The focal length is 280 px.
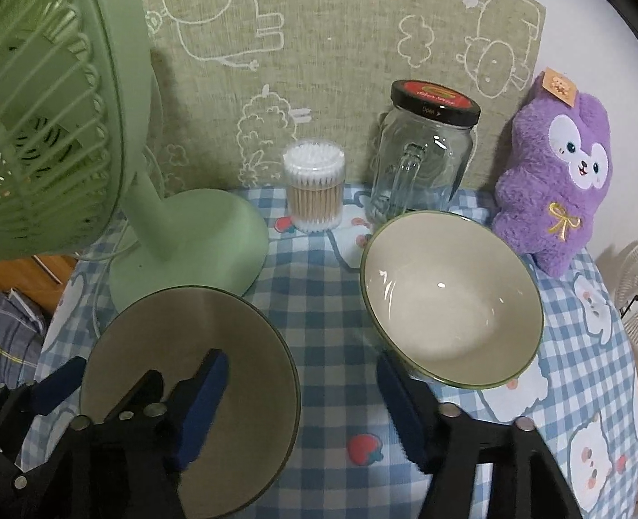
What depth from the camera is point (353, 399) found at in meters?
0.171

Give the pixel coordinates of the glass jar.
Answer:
(428, 155)

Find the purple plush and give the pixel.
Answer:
[556, 173]

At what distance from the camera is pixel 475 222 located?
182 millimetres

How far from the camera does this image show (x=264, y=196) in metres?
0.301

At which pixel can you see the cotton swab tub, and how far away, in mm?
(313,184), 224 mm

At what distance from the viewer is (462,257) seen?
0.186 m

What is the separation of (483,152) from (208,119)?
30.8cm

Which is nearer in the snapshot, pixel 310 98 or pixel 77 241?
pixel 77 241

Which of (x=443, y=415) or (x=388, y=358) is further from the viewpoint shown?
(x=388, y=358)

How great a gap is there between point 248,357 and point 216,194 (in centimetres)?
20.0

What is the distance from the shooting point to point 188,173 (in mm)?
292

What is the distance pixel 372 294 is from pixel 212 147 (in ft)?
0.771

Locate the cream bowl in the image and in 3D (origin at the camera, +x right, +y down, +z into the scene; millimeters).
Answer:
[452, 299], at (101, 28, 190)

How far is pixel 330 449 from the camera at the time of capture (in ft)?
0.488

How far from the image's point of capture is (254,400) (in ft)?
0.419

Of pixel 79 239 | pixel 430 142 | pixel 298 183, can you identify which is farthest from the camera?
pixel 298 183

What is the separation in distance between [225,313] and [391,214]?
16.5 centimetres

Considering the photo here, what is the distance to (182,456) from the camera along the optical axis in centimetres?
5.7

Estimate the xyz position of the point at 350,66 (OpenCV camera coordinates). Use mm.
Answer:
(32, -179, 210)

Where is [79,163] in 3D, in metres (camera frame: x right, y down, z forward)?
(-0.081, -0.036, 0.064)

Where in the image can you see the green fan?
(34,123)
